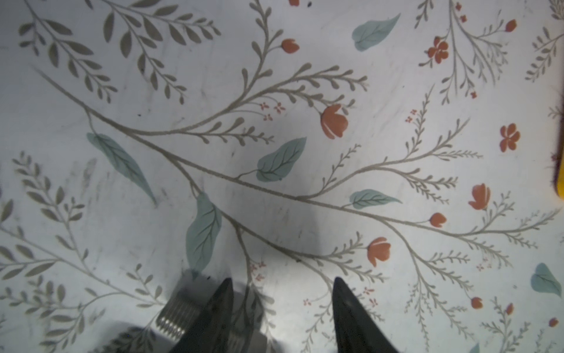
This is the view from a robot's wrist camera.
(1) Does point (419, 242) lie beyond 5.5 centimeters of the camera?
1) No 2) Yes
Solution: 2)
(2) How much distance lies between point (382, 217) and point (69, 37), point to point?
1) 9.0 centimeters 2) 17.3 centimeters
Solution: 2)
(3) Depth to point (330, 101), please.
1) 10.6 centimeters 2) 6.9 centimeters 3) 3.0 centimeters 4) 4.5 centimeters
Solution: 1)
(4) Which one is more distant from the lens: point (413, 60) or point (69, 37)?
1) point (413, 60) 2) point (69, 37)
Solution: 1)
(5) Could you estimate how far point (71, 99) is from the camera?
1) 5.1 centimeters 2) 8.8 centimeters
Solution: 2)
